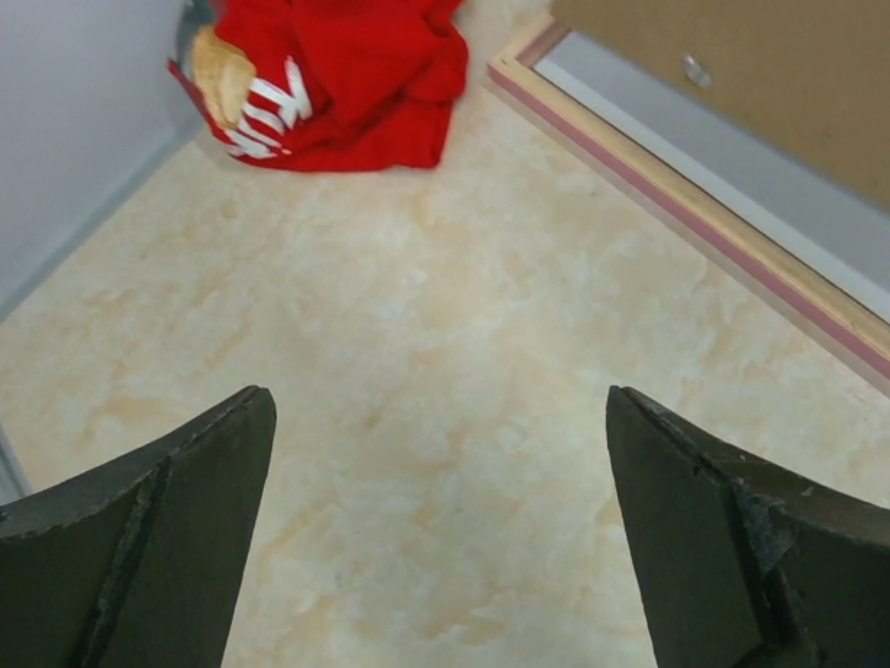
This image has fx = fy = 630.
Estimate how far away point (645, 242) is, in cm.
40.3
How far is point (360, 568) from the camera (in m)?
0.39
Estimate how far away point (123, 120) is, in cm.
52.7
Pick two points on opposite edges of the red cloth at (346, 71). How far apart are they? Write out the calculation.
Actual span: about 14.9 cm
Opposite edges: (257, 71), (466, 71)
Span in the image = 466 - 257 = 209 px
